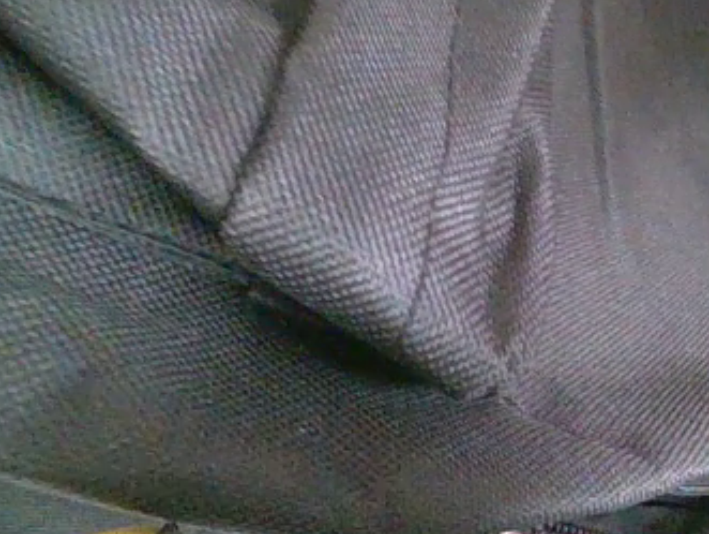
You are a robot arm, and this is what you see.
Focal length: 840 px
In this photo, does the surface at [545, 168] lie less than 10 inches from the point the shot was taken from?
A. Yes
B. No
A
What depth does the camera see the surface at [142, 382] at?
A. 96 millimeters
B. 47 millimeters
A
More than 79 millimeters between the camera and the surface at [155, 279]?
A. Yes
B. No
A
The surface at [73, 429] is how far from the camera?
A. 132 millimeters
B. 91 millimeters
B
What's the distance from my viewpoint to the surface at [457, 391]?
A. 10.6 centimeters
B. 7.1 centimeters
A
